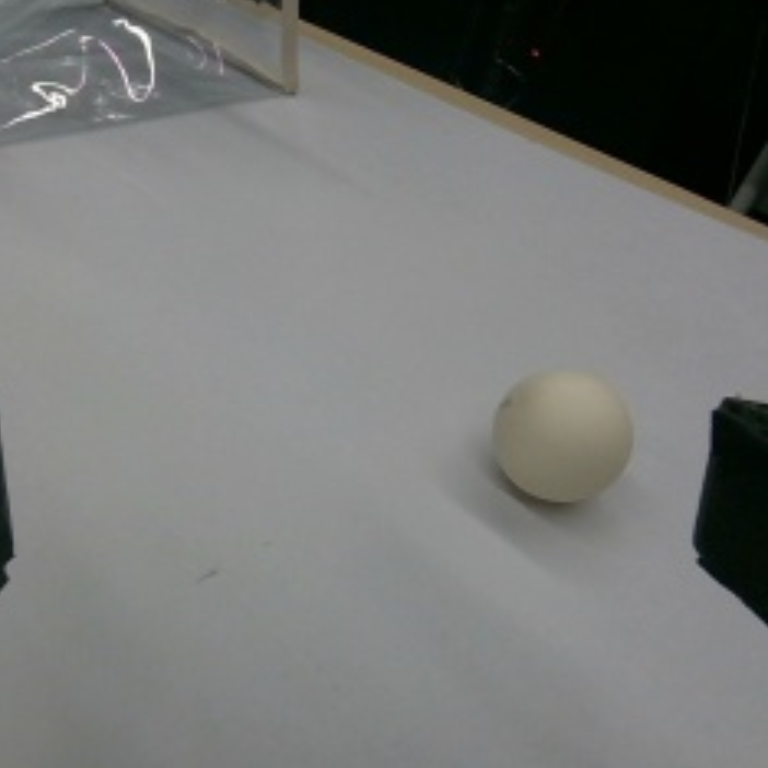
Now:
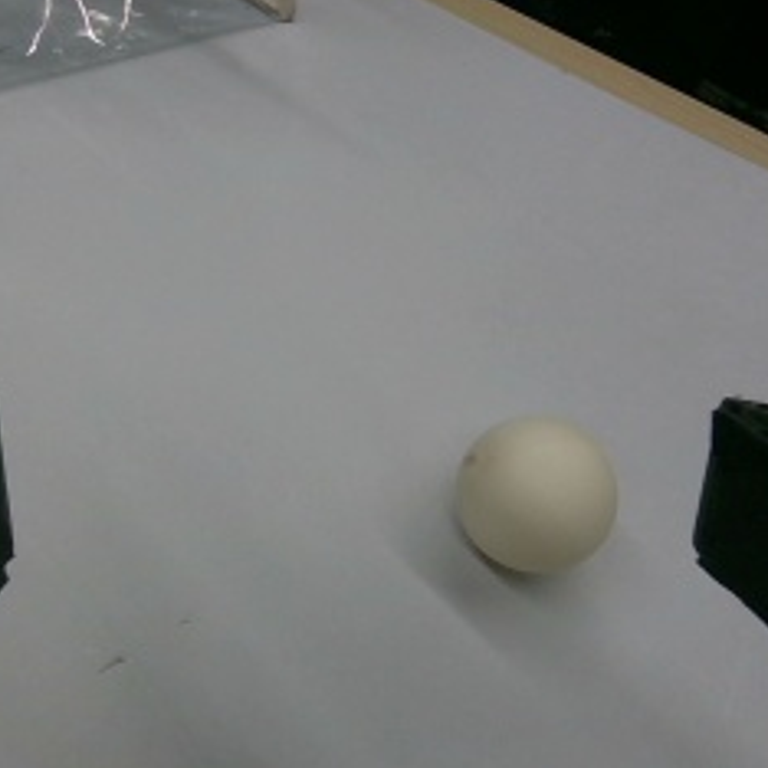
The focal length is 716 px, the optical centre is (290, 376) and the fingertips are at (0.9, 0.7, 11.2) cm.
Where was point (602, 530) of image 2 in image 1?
[622, 455]
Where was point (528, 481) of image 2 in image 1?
[560, 413]
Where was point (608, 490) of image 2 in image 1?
[625, 424]
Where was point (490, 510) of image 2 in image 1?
[527, 440]
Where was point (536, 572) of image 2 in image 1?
[566, 502]
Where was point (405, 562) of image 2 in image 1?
[448, 497]
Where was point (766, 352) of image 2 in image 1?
[729, 348]
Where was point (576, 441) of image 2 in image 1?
[596, 384]
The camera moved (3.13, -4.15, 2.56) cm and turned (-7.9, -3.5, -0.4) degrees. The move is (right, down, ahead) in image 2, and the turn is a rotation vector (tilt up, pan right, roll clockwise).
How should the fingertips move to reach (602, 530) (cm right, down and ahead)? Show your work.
Match in image 1: (622, 455)
Lens distortion: small
With the camera's turn undone = (622, 455) rotated by (7.9, 3.5, 0.4) degrees = (674, 359)
Parallax in y = 359 − 530 = -171 px
Pixels from centre = 359 − 376 = -17 px
Depth = (focal length × move down − pixels from centre × move ahead) / parallax = (716 × (-4.15) − (-17) × 2.56) / (-171) = (-2971.4 − (-43.52)) / (-171) = -2927.88 / (-171) = 17.1 cm
Right of the camera = (x − centre x) × depth / focal length = (602 − 290) × 17.1 / 716 = 7.5 cm
Down from the camera = (y − centre y) × depth / focal length = (530 − 376) × 17.1 / 716 = 3.7 cm
From the fingertips = (right, down, depth) − fingertips = (7.5, 3.7, 17.1) − (0.9, 0.7, 11.2) = (6.6, 3.0, 5.9) cm
Between the fingers? no
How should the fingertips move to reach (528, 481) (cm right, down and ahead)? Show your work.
Match in image 1: (560, 413)
Lens distortion: small
With the camera's turn undone = (560, 413) rotated by (7.9, 3.5, 0.4) degrees = (612, 316)
Parallax in y = 316 − 481 = -165 px
Pixels from centre = 316 − 376 = -60 px
Depth = (focal length × move down − pixels from centre × move ahead) / parallax = (716 × (-4.15) − (-60) × 2.56) / (-165) = (-2971.4 − (-153.6)) / (-165) = -2817.8 / (-165) = 17.1 cm
Right of the camera = (x − centre x) × depth / focal length = (528 − 290) × 17.1 / 716 = 5.7 cm
Down from the camera = (y − centre y) × depth / focal length = (481 − 376) × 17.1 / 716 = 2.5 cm
From the fingertips = (right, down, depth) − fingertips = (5.7, 2.5, 17.1) − (0.9, 0.7, 11.2) = (4.8, 1.8, 5.9) cm
Between the fingers? no
